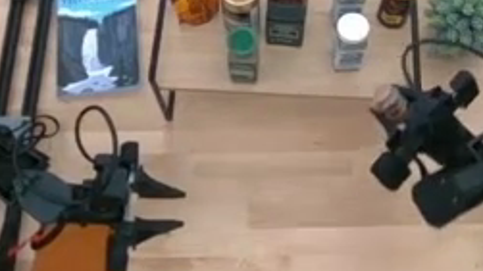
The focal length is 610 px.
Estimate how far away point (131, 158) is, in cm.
89.7
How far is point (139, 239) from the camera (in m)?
0.87
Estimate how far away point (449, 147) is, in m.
0.76
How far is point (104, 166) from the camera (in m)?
0.83
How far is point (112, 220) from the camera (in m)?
0.86
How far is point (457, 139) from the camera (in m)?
0.77
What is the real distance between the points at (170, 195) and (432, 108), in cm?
40.5
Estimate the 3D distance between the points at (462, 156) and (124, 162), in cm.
47.1
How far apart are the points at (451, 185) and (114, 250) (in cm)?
44.0
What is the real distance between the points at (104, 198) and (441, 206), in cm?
42.8
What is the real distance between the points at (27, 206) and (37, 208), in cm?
1.2
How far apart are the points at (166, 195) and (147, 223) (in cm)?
6.2
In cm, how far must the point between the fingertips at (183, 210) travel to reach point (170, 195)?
3.2
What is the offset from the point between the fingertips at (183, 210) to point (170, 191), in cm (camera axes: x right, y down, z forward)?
-2.0, -2.7, 0.5
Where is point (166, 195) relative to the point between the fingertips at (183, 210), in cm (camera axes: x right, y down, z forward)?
-2.7, -2.0, 1.4
